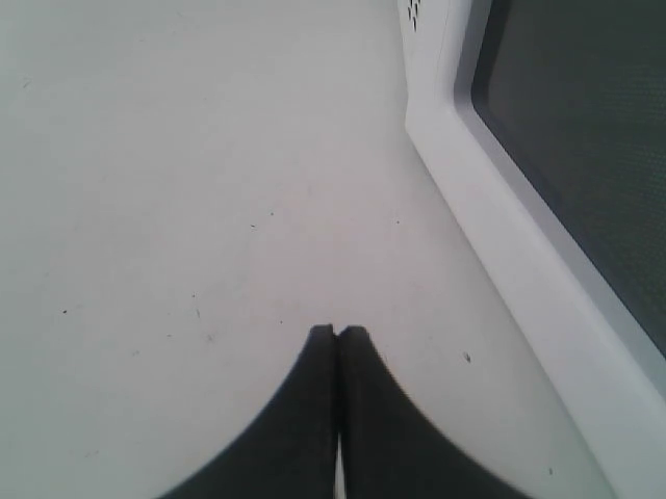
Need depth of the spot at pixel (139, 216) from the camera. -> 31 centimetres.
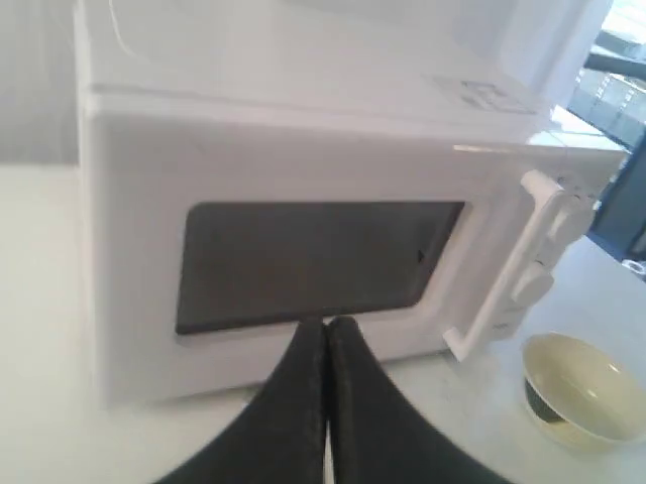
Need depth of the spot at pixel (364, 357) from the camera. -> 9 centimetres.
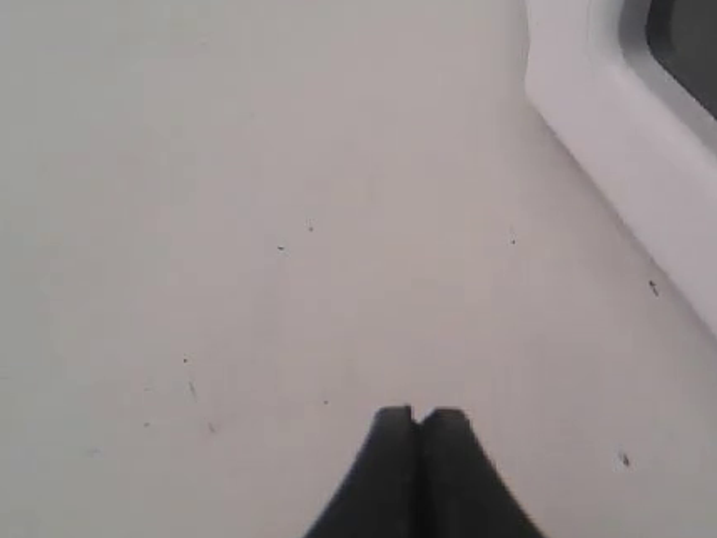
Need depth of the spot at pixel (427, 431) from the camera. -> 11 centimetres.
